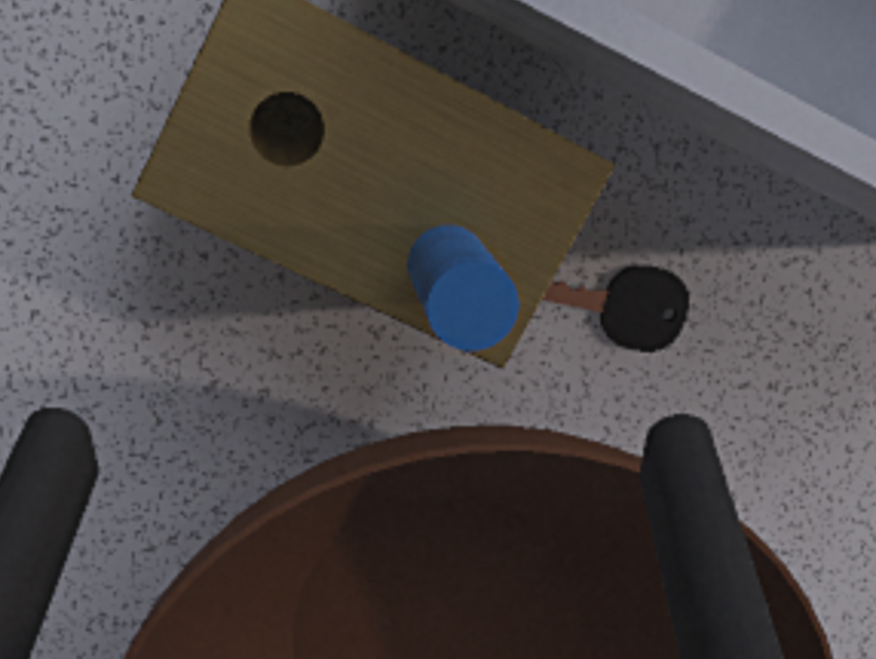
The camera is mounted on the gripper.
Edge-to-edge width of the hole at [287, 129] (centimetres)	1.5 centimetres
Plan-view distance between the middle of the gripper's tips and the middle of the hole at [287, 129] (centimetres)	3.5 centimetres
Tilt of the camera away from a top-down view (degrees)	19°
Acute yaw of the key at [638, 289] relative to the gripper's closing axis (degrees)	13°
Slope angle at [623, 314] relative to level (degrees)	1°
